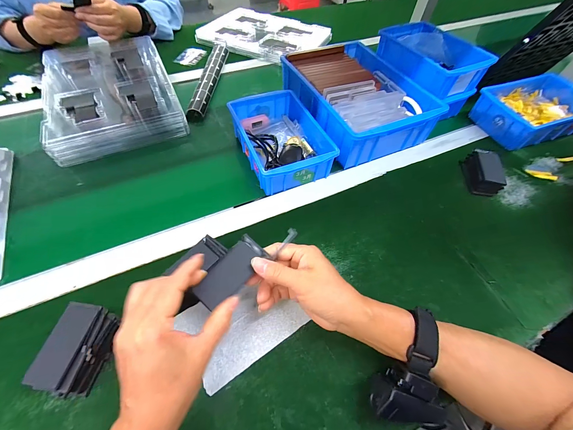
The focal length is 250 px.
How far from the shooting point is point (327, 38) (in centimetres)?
76.3

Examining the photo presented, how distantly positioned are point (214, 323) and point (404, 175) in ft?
1.316

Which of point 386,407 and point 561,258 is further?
point 561,258

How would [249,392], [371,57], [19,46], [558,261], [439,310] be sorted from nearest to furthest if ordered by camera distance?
[249,392] → [439,310] → [558,261] → [371,57] → [19,46]

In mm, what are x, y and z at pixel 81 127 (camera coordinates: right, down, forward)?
(-371, -159, 457)

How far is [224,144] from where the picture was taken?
1.680ft

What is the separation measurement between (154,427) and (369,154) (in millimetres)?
455

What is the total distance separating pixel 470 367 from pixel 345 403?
0.128 meters

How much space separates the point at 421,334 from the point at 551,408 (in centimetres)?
12.3

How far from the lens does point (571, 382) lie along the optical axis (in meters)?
0.243

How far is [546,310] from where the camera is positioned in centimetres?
33.7

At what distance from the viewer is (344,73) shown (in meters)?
0.544

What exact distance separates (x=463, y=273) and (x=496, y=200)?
179mm

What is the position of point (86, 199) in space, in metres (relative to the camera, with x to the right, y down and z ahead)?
(-0.379, -0.029, 0.480)

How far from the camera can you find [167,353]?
199 millimetres

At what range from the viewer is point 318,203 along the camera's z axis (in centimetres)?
41.5

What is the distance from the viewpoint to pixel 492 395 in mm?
236

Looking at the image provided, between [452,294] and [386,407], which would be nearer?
[386,407]

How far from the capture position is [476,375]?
23.8 cm

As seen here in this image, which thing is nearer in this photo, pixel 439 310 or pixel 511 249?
pixel 439 310

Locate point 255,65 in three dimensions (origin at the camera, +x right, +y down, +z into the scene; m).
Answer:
(-0.082, -0.398, 0.676)

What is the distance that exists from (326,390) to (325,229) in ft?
0.683

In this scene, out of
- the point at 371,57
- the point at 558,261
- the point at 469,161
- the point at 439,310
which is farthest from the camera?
the point at 371,57
